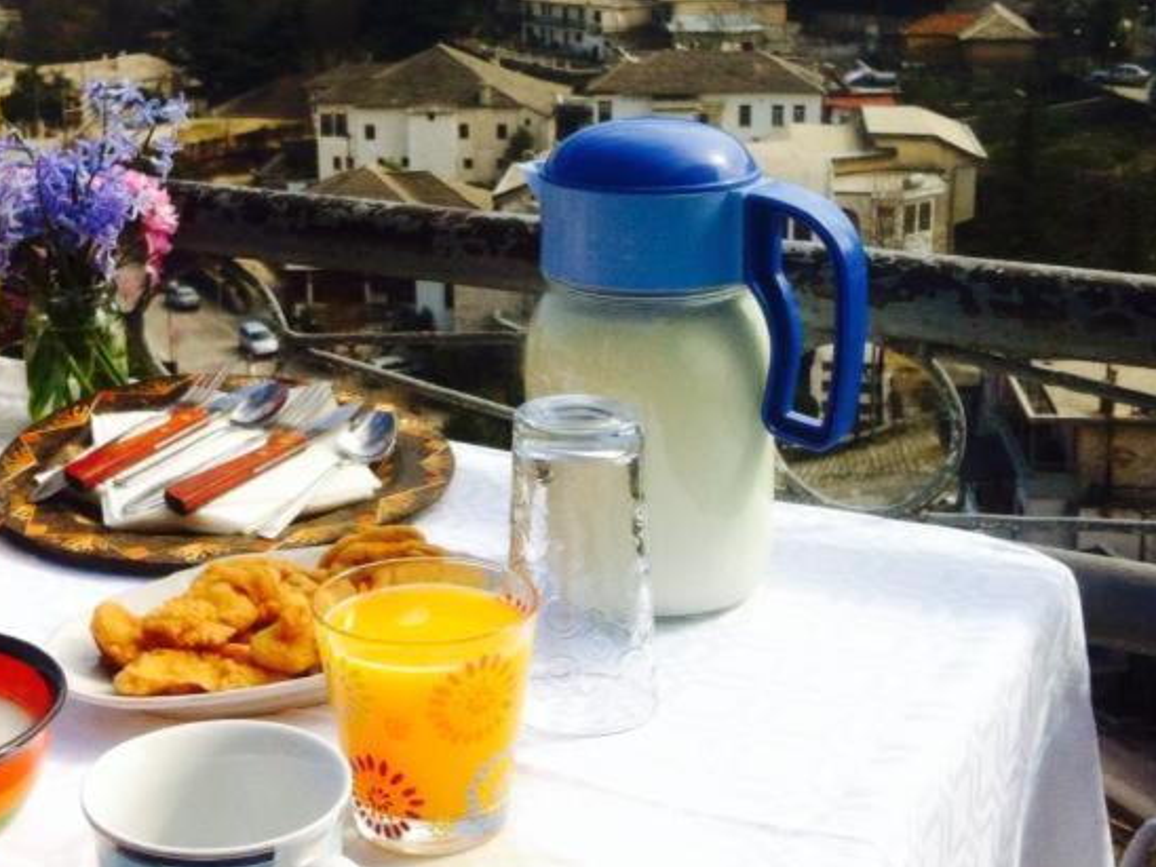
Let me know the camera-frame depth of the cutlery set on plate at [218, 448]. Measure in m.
1.266 meters
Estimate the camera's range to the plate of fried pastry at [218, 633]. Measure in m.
1.032 meters
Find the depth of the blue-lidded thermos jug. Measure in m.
1.075 meters
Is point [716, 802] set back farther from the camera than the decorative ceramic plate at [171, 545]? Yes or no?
no
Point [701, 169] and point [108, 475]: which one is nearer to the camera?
point [701, 169]
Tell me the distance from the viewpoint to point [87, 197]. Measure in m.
1.352 meters
